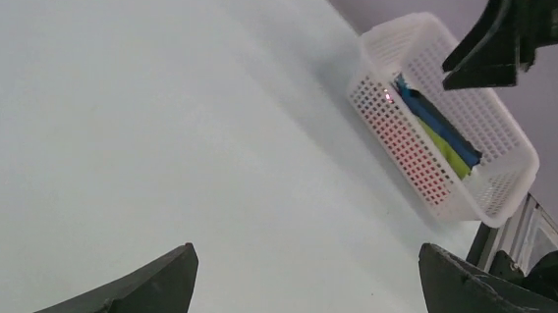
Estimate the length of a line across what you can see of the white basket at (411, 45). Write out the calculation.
Real size ≈ 35.1 cm
Edge pixels: (372, 29), (509, 215)
Apparent size = √((509 - 372)² + (215 - 29)²) = 231 px
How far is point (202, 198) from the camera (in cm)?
45.2
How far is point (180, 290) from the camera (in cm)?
13.1
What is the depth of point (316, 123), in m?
0.591
